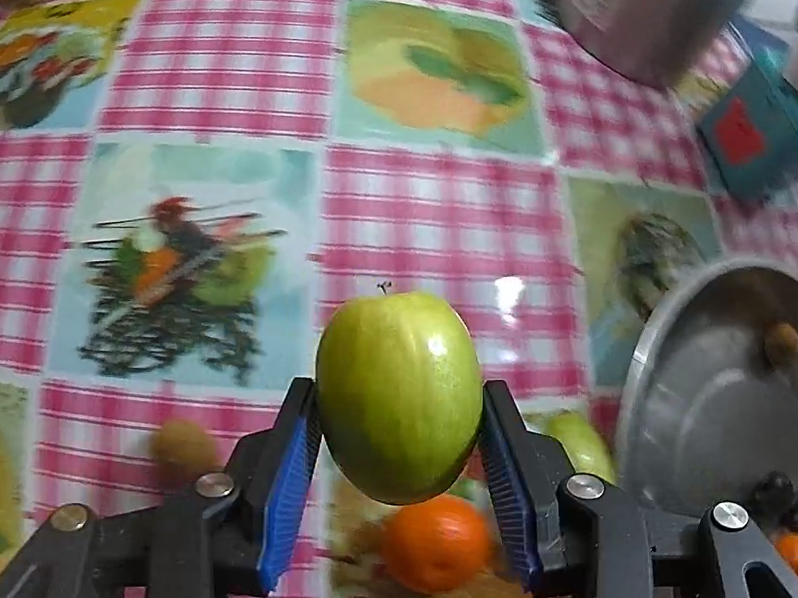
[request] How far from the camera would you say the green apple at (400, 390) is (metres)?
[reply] About 0.097 m
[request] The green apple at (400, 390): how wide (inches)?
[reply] About 1.4 in
